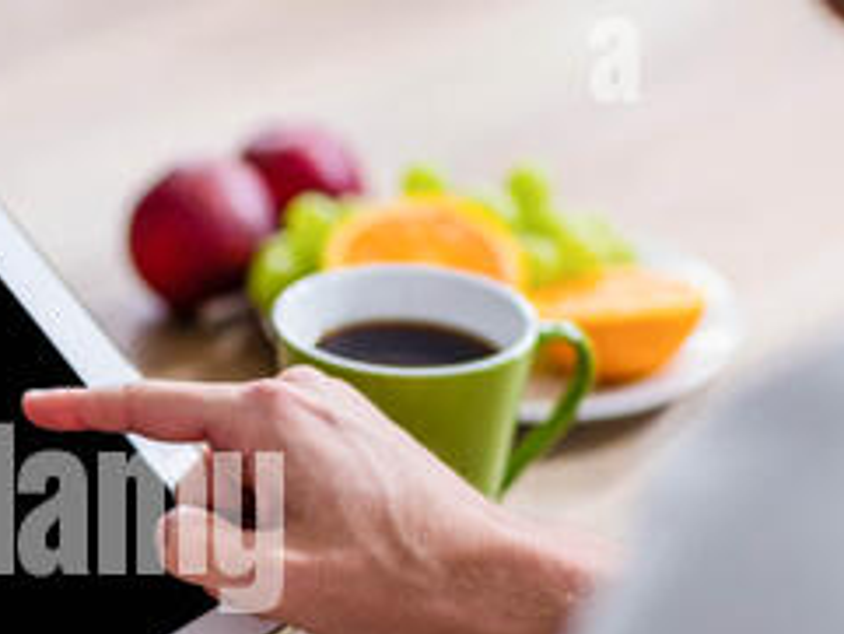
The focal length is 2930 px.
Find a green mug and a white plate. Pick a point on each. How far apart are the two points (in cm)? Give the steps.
Green mug: at (439, 390), depth ~ 103.0 cm
White plate: at (677, 369), depth ~ 118.9 cm
Gap in the image plane ~ 11.7 cm
Depth gap = 118.9 - 103.0 = 15.9 cm
Distance = sqrt(gap in the image plane**2 + depth gap**2) = sqrt(11.7**2 + 15.9**2) = 19.7 cm
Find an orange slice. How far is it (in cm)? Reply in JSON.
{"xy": [429, 239], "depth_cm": 118.1}
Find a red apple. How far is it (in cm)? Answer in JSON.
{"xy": [201, 229], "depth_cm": 122.0}
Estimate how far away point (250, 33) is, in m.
1.489
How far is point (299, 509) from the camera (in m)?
0.981
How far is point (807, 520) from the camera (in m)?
0.715
